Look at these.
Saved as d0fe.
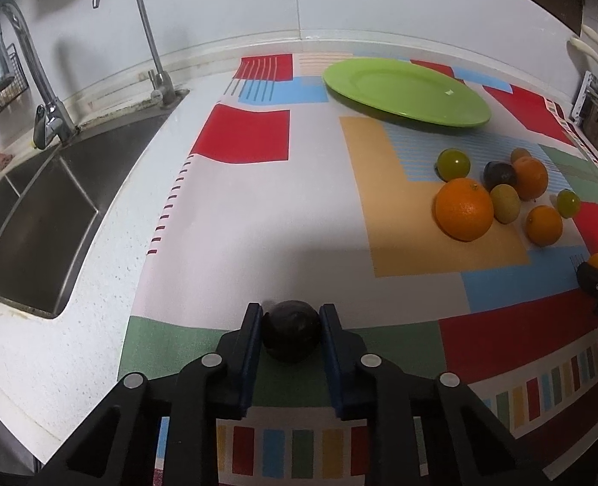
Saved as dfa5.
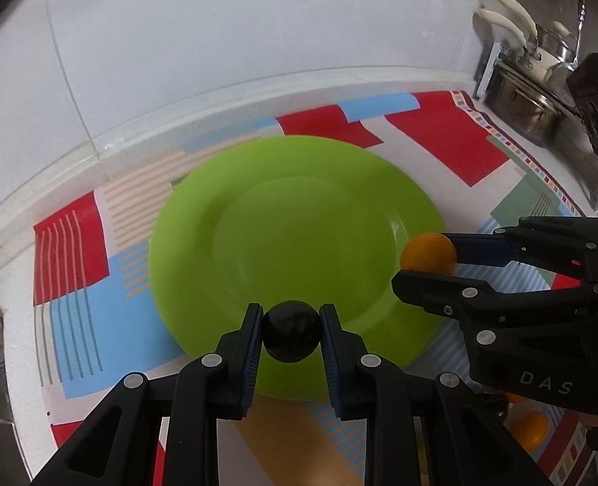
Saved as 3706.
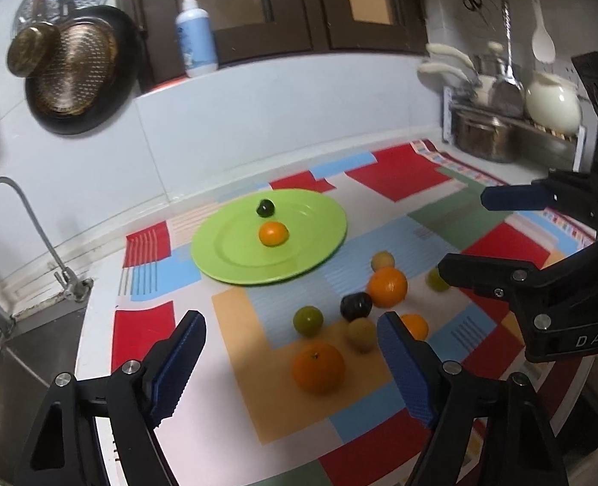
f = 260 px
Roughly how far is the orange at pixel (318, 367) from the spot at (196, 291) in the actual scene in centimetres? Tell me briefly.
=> 19.4 cm or so.
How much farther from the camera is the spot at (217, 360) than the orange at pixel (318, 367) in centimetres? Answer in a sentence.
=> It's 4.6 cm deeper.
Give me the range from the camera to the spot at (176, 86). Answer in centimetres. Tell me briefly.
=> Somewhere near 34.4 cm.
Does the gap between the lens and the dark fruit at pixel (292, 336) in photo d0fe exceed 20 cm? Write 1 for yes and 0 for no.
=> 0
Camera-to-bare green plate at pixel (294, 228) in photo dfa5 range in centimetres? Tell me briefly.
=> 19.5 cm from the camera.
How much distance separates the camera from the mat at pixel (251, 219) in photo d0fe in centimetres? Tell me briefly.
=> About 16.7 cm from the camera.
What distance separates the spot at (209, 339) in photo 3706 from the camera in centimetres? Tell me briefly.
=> Looks like 24.4 cm.
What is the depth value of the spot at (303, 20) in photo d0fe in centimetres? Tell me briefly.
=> About 32.1 cm.
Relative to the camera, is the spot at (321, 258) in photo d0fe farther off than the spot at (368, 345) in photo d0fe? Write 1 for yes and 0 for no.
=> 1
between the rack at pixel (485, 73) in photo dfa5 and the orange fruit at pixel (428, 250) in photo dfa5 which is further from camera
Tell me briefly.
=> The rack.
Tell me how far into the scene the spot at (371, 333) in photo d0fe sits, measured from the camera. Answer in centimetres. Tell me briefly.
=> Depth: 12.2 cm.
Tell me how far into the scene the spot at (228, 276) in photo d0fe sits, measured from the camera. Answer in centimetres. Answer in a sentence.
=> I'd say 14.3 cm.
